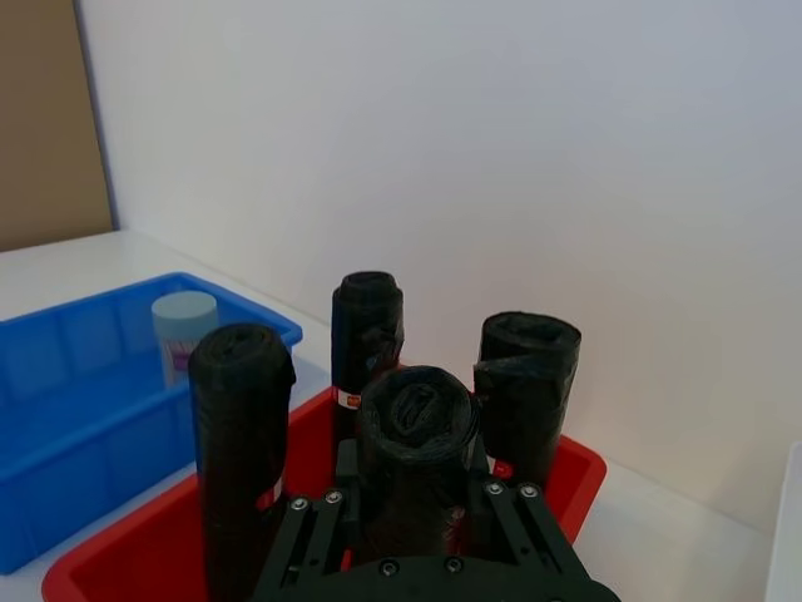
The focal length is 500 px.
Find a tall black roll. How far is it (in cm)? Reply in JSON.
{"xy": [241, 366], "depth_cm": 19.0}
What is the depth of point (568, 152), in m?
0.34
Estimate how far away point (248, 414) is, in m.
0.20
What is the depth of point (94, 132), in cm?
71.6
